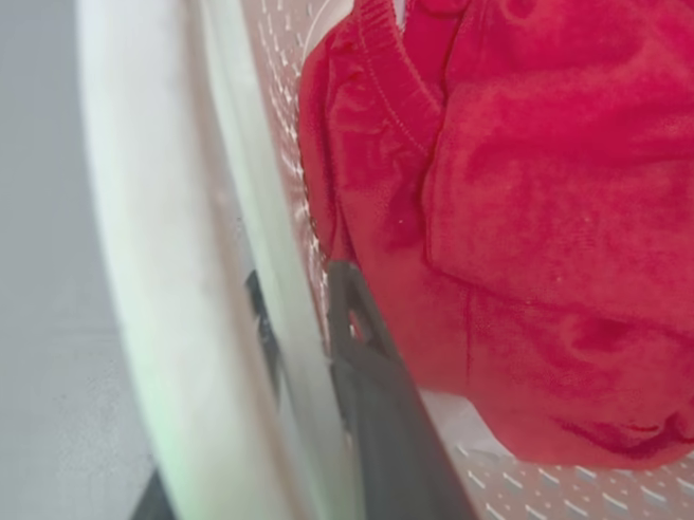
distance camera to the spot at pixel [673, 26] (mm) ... 192
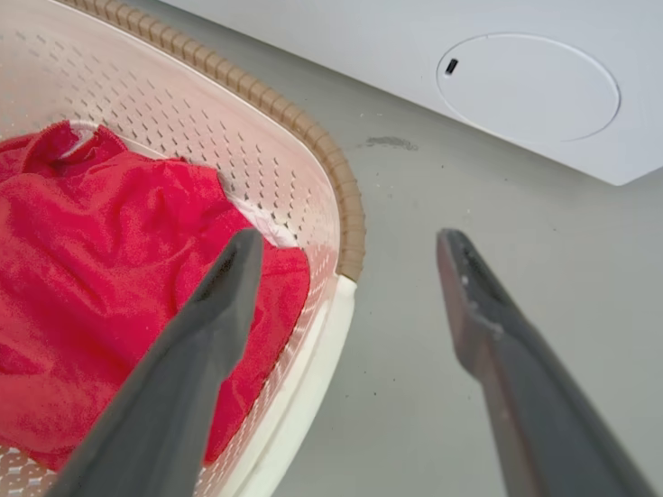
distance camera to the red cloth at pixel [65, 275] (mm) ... 290
